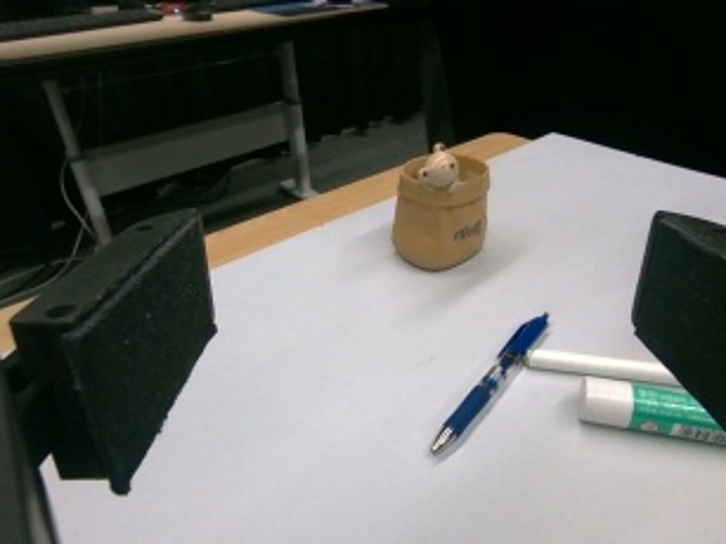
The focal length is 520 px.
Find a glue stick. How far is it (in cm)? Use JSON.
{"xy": [637, 408], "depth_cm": 28.4}
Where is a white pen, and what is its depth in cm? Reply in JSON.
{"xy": [573, 363], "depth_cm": 33.9}
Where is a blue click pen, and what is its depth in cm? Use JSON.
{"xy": [483, 393], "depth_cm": 31.2}
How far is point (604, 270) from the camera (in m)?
0.437
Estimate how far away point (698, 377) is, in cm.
8.6
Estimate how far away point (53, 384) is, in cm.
6.6
